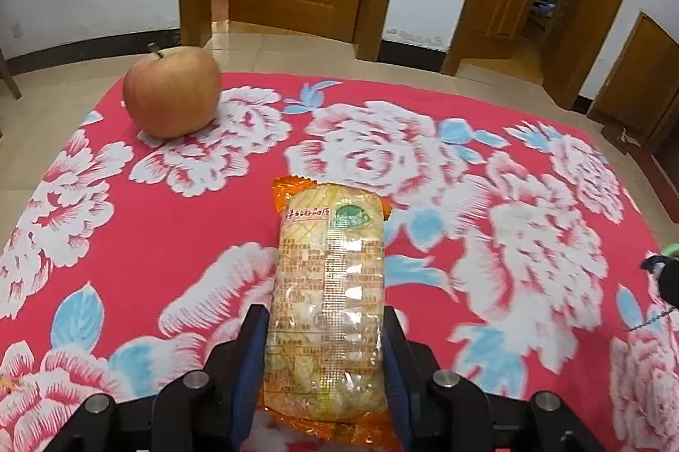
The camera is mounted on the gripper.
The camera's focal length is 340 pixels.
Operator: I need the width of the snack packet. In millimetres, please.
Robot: 37
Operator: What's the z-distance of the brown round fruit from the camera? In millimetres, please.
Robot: 189
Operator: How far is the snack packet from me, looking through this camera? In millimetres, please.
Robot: 100
